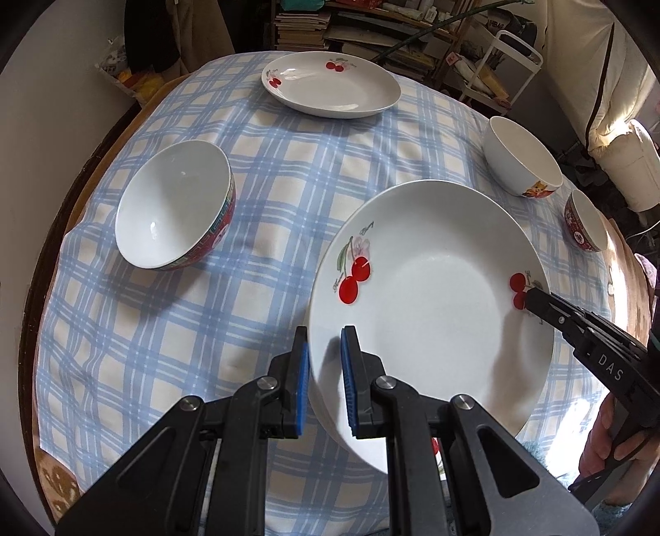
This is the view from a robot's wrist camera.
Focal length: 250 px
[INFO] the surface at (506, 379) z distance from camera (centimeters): 14.1
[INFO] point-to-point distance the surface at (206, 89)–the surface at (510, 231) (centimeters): 42.8
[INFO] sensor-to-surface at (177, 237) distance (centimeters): 19.9
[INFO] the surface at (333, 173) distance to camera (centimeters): 23.5
